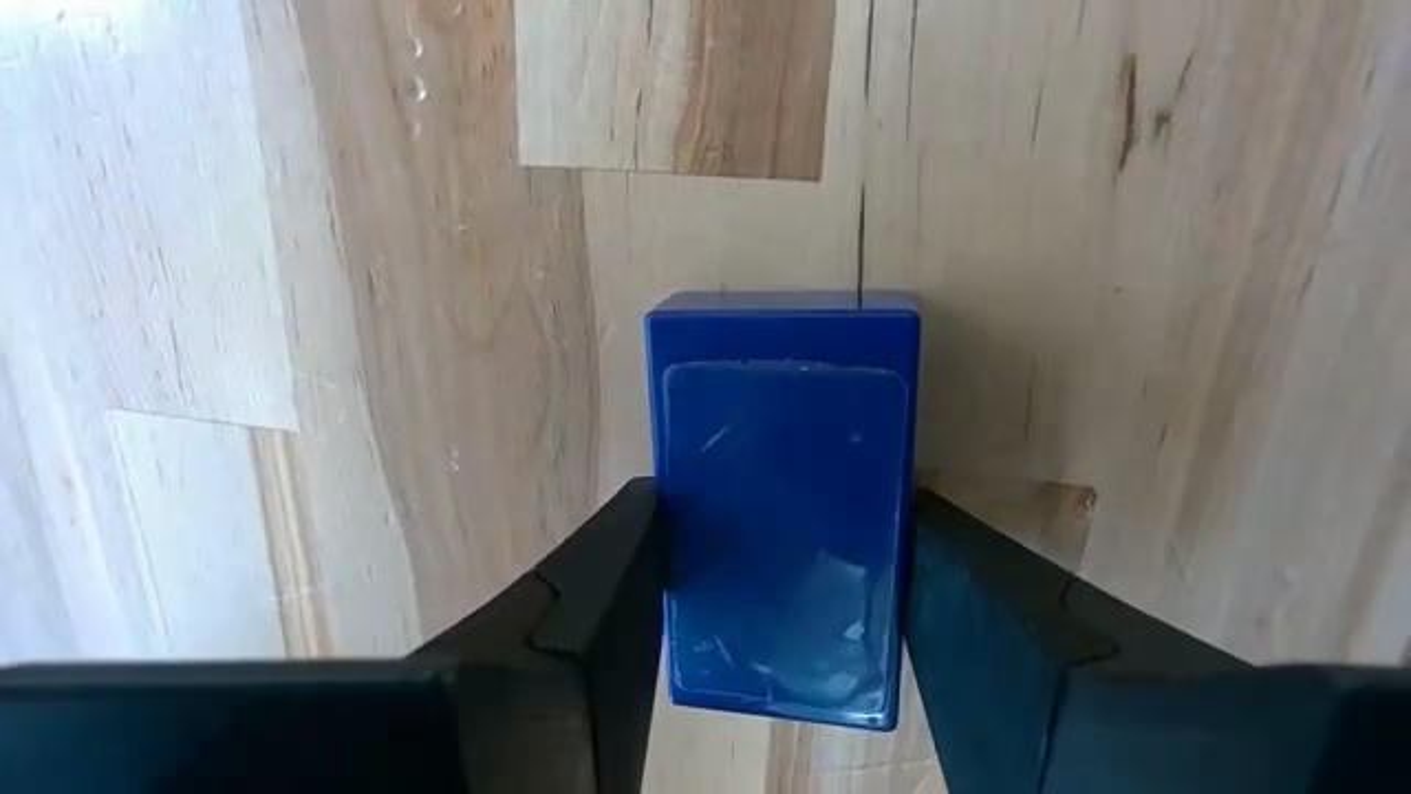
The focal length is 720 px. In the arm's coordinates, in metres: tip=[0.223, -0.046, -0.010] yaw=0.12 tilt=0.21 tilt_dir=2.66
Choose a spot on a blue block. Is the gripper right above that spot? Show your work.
Blue block: pixel (783, 508)
Spot straight below the gripper: (776, 526)
Offset right in the image ~ 0.003 m
Offset up in the image ~ 0.012 m
Image right, in the arm's axes = (cos(yaw), sin(yaw)) = (cos(0.12), sin(0.12)) = (0.993, 0.120)
Image up, in the arm's axes = (-sin(yaw), cos(yaw)) = (-0.120, 0.993)
Move = offset right * image right + offset up * image up = 0.003 * (0.993, 0.120) + 0.012 * (-0.120, 0.993) = (0.002, 0.012) m
Goal = tip + move = (0.223, -0.046) + (0.002, 0.012) = (0.225, -0.034) m
Distance to move = sqrt(0.002**2 + 0.012**2) = 0.012 m
Lined up (within 0.02 m)? 0.012 < 0.02, so yes
